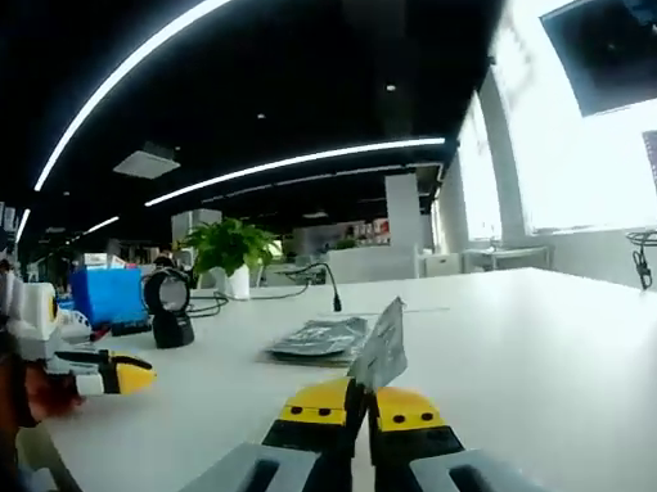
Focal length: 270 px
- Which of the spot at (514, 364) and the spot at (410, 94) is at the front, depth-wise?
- The spot at (514, 364).
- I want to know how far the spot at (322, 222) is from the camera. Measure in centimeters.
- 524 centimetres.
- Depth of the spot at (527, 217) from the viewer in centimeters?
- 167 centimetres.
